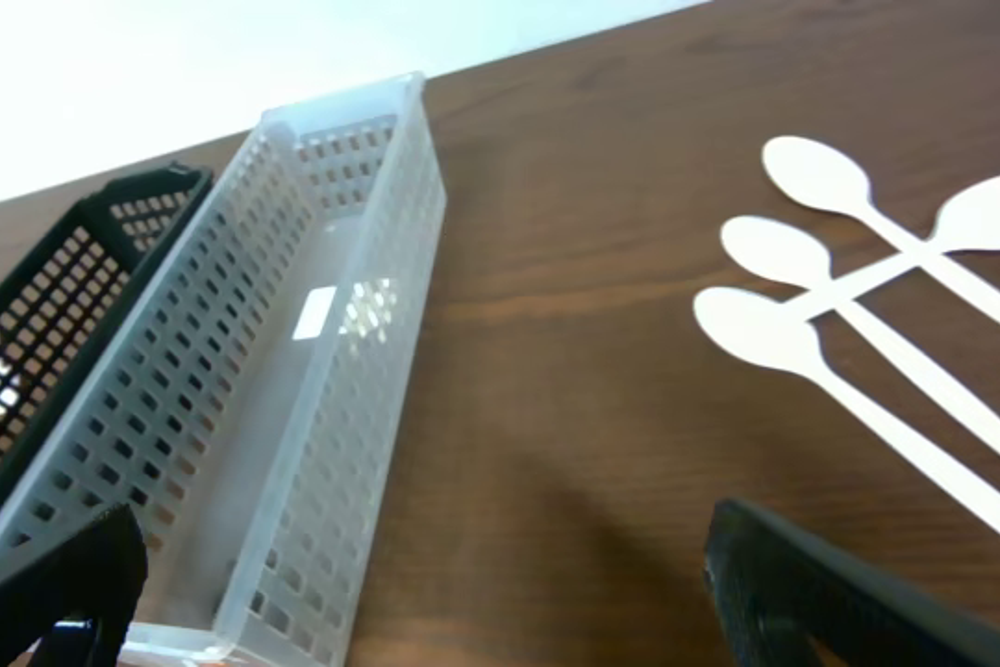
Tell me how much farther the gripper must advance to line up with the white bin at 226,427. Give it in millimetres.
Looks like 216 mm.
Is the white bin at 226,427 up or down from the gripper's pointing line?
It's down.
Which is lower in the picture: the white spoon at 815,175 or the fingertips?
In the picture, the fingertips appear lower than the white spoon at 815,175.
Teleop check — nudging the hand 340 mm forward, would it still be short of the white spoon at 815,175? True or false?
false
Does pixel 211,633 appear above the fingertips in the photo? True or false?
False.
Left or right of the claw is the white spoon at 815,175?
Right, no doubt.
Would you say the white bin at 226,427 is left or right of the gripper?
For the white bin at 226,427, it's left.
